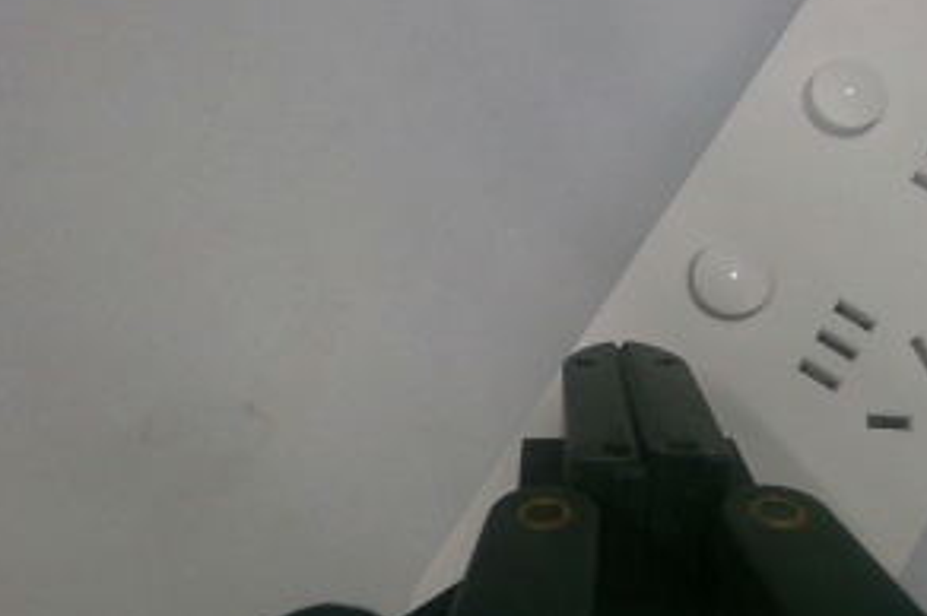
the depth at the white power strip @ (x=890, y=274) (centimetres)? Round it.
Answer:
12
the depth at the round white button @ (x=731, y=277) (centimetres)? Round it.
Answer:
12
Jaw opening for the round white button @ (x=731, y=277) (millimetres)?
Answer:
15
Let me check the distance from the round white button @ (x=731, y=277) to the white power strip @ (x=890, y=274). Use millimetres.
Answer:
29
